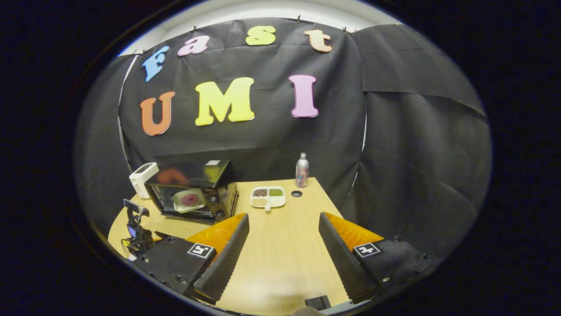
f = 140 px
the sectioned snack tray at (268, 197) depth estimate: 23.7 in
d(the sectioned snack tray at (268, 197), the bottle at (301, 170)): 8.4 in
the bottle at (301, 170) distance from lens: 26.1 in
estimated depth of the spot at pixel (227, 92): 25.8 in
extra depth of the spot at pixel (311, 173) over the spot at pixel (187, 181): 19.3 in
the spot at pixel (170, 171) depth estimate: 17.8 in
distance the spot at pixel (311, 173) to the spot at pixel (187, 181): 27.8 in
